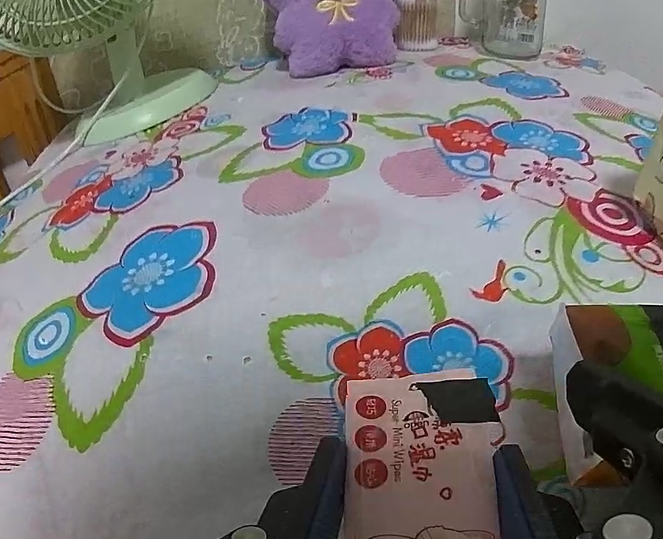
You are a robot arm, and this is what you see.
**Question:** Check which of the spot at (506, 226) and the spot at (323, 117) is farther from the camera.
**Answer:** The spot at (323, 117) is deeper.

**Question:** Estimate, in the real 3D scene, the distance from the spot at (466, 360) to the spot at (506, 226).
**Answer:** It comes to 9.3 cm.

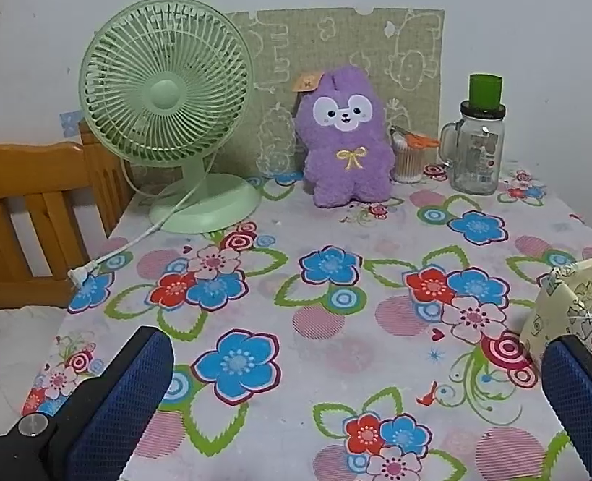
**Question:** Check which of the spot at (72, 136) and the spot at (475, 440) is farther from the camera.
**Answer:** The spot at (72, 136) is deeper.

**Question:** Estimate, in the real 3D scene, the distance from the spot at (72, 136) to the spot at (256, 305).
**Answer:** It comes to 50.9 cm.

